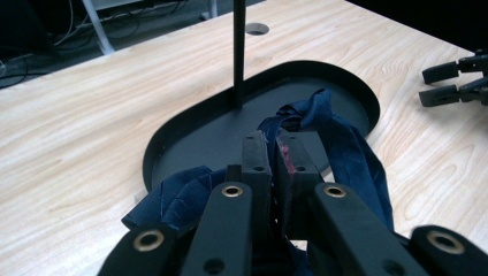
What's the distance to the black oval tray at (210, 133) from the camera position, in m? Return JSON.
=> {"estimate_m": 0.302}
